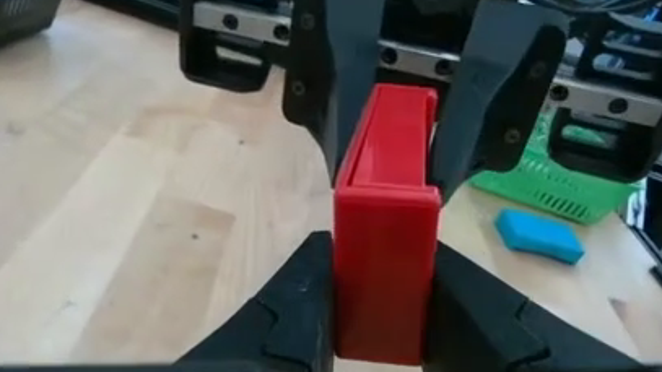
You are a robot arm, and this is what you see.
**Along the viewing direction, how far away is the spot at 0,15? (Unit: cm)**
36.3 cm

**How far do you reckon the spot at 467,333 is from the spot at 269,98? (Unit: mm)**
426 mm

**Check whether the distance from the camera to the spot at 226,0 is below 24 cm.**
Yep

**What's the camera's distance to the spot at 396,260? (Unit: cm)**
7.6 cm

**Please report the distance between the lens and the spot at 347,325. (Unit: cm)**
8.1 cm

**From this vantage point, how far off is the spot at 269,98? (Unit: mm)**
479 mm

